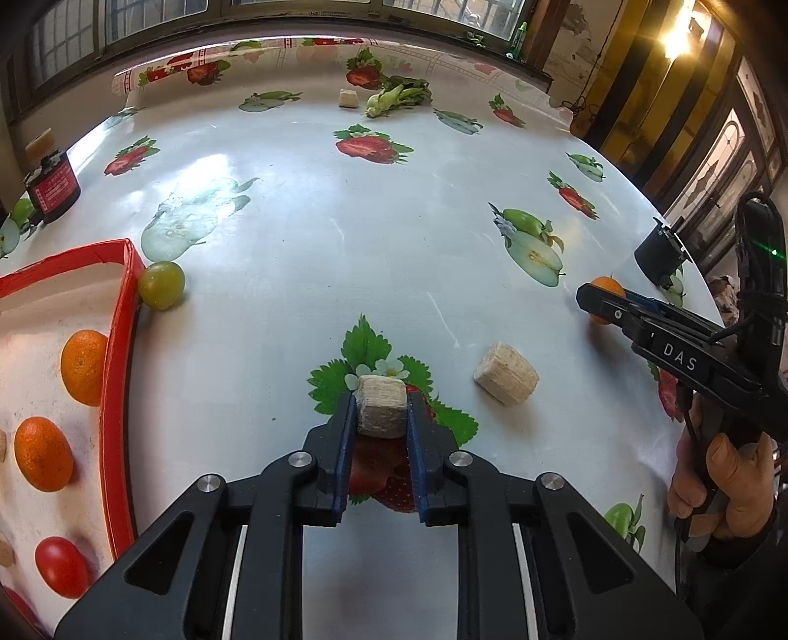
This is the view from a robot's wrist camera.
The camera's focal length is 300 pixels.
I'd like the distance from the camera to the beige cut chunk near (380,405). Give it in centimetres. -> 10.9 cm
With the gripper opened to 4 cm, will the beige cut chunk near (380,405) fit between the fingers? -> yes
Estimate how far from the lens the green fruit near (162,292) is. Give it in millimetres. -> 127 mm
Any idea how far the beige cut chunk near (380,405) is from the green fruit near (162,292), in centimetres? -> 12.2 cm
